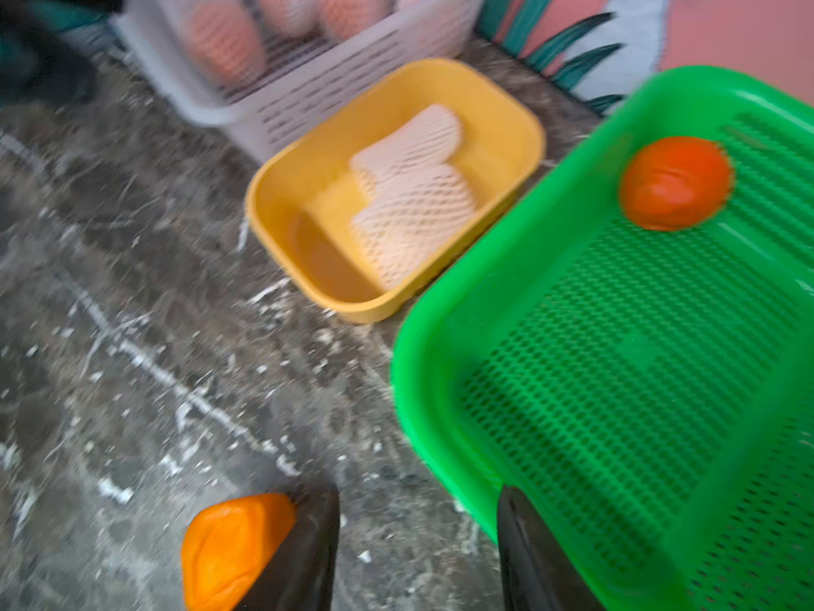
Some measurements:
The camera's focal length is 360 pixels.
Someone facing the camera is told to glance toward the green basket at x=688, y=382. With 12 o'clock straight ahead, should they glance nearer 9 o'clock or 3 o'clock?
9 o'clock.
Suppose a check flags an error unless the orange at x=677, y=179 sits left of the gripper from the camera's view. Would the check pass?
No.
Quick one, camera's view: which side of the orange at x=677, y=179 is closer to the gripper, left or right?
Left.
